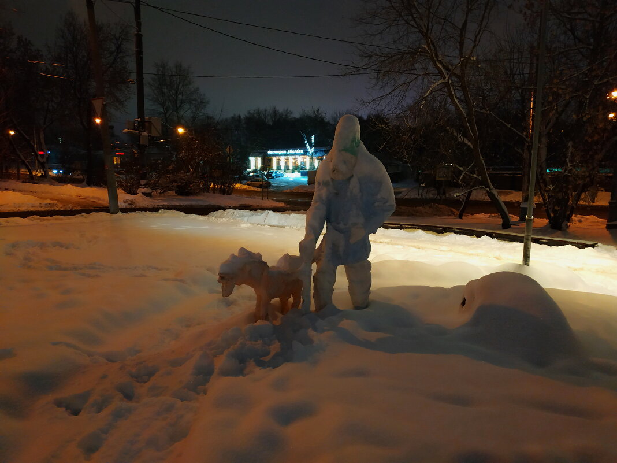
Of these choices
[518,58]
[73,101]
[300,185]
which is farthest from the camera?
[300,185]

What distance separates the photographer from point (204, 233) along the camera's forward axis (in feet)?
35.3

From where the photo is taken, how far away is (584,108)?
12.0 m

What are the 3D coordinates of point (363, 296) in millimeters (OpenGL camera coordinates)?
(628, -737, -4473)

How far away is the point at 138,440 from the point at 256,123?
65.4 m

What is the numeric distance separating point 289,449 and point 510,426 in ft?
4.21

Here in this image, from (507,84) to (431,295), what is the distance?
1070 cm

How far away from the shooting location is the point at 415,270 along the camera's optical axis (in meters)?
6.58

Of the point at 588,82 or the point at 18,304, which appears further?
the point at 588,82

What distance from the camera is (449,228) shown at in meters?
11.8

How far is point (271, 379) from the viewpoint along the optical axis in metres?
3.00

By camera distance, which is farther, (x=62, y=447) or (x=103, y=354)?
(x=103, y=354)

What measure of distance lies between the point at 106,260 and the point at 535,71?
14.1 metres

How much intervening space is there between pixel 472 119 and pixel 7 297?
13066mm

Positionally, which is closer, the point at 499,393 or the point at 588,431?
the point at 588,431

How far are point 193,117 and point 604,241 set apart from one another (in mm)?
38471

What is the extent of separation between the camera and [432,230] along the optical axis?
11898 millimetres

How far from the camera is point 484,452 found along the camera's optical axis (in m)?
2.06

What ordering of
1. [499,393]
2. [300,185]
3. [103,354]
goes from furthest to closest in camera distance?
[300,185] > [103,354] > [499,393]

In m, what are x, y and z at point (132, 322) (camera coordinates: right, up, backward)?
(-2.15, -1.11, -4.80)

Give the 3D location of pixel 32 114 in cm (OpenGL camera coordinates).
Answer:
(-2203, 936, -3138)

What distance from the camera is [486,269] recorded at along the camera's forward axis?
7.00m

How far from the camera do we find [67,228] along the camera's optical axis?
10.7 meters
